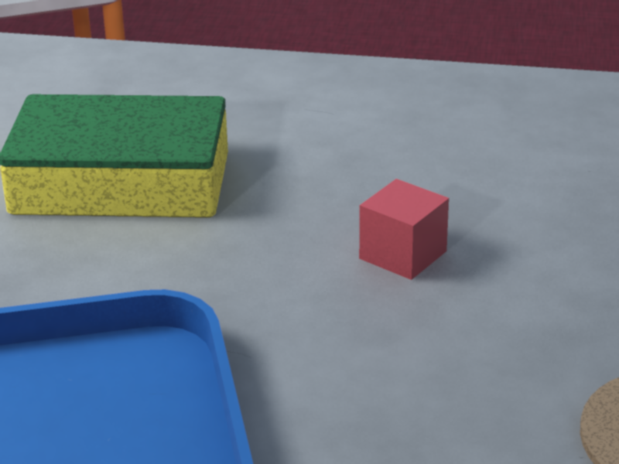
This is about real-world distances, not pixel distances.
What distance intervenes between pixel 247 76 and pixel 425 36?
6.860ft

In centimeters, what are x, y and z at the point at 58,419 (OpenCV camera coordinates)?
(-11.1, 8.3, 63.2)

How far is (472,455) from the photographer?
612mm

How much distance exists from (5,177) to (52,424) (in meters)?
0.185

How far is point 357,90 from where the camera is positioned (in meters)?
0.898

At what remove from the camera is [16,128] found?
2.580 feet

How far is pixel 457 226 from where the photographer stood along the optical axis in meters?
0.765

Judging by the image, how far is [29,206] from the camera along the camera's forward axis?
775 millimetres

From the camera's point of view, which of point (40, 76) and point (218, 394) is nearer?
point (218, 394)

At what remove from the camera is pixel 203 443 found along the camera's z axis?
2.024 feet

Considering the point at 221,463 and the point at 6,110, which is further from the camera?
the point at 6,110

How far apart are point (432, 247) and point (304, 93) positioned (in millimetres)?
202

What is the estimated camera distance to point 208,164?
0.756 metres

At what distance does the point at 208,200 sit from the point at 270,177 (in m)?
0.056

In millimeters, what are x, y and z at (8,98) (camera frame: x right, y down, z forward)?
(-188, -84, 897)

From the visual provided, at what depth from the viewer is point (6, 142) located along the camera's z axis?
30.45 inches

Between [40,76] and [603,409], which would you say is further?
[40,76]
